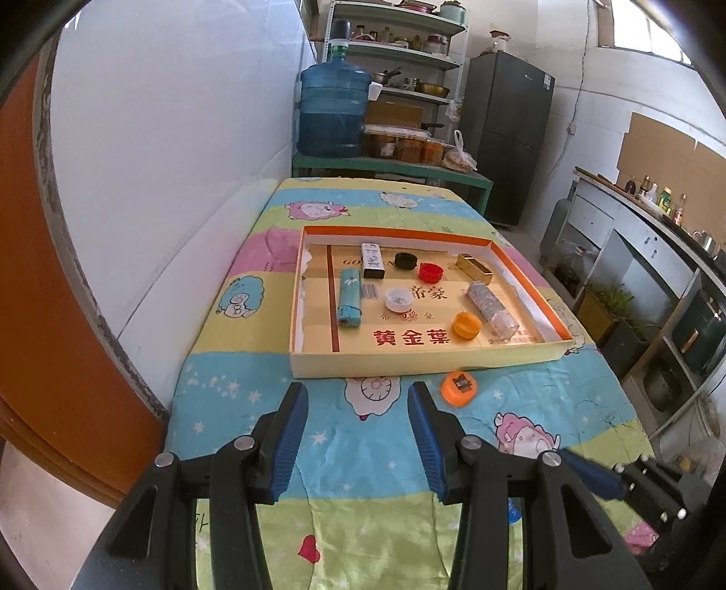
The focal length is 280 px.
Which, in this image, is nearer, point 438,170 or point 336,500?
point 336,500

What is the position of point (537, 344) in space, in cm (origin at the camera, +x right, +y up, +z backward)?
(17.6, -2.7, -23.5)

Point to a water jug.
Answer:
(333, 108)

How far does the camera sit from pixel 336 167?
0.91 metres

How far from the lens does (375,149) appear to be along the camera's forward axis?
959 millimetres

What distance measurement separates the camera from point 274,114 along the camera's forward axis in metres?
0.51

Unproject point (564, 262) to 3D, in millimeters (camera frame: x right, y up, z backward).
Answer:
(1202, 322, -1292)

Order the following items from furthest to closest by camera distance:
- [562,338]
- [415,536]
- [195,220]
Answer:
1. [562,338]
2. [195,220]
3. [415,536]

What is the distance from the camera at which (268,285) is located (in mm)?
311

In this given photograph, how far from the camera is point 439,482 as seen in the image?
0.07 meters

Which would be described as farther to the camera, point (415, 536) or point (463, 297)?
point (463, 297)

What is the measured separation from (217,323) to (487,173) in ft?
7.06

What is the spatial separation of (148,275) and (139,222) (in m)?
0.04

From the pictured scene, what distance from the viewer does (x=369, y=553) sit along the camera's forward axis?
12.7 centimetres

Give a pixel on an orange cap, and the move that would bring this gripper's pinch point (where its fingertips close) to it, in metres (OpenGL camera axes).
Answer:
[458,386], offset (0.083, -0.023, -0.087)

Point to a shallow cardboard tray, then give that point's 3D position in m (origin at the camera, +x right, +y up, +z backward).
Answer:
(408,358), at (0.039, -0.033, -0.218)

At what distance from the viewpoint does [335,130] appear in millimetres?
865

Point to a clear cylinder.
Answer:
[492, 306]

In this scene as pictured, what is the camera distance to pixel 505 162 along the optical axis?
5.501 feet

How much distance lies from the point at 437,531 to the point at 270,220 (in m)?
0.49

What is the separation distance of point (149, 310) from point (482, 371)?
294mm
